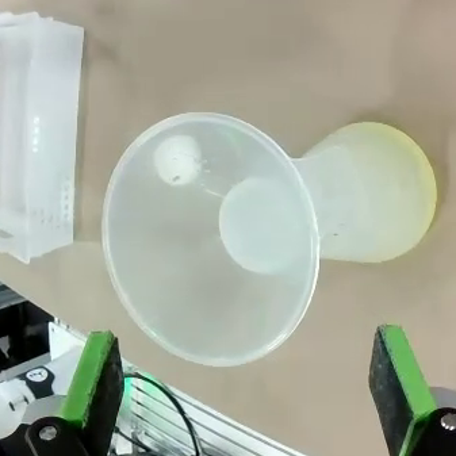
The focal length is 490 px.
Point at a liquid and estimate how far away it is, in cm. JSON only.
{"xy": [393, 210], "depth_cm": 29.8}
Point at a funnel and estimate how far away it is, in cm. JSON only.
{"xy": [213, 238], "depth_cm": 23.8}
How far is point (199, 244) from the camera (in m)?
0.233
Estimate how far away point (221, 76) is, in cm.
43.4
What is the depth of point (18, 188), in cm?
67.4
